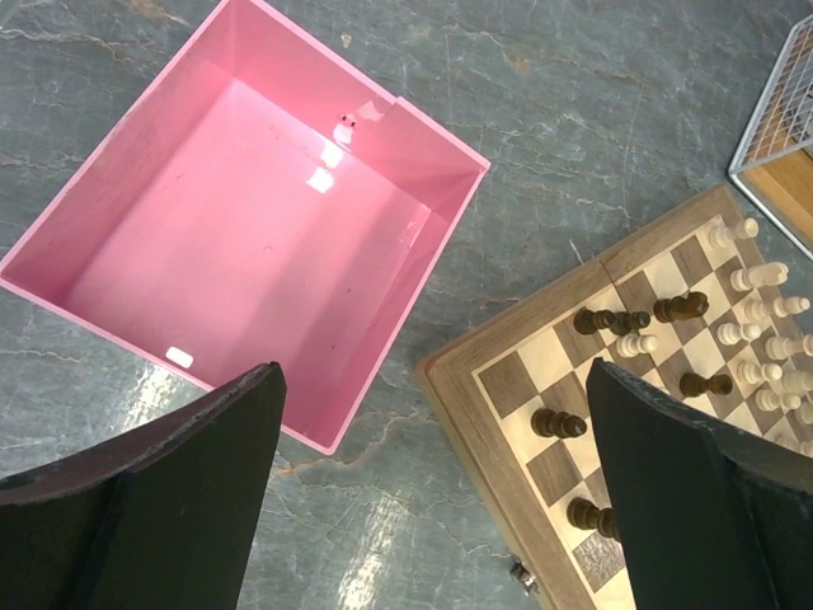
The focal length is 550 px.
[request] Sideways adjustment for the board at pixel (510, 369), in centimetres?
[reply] Right 4.3 cm
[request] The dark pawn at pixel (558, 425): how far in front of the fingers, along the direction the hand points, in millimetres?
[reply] 63 mm
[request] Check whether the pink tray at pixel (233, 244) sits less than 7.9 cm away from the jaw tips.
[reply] No
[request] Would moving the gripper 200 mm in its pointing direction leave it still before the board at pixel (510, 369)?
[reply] No
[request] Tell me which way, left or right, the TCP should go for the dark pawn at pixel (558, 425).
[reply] Right
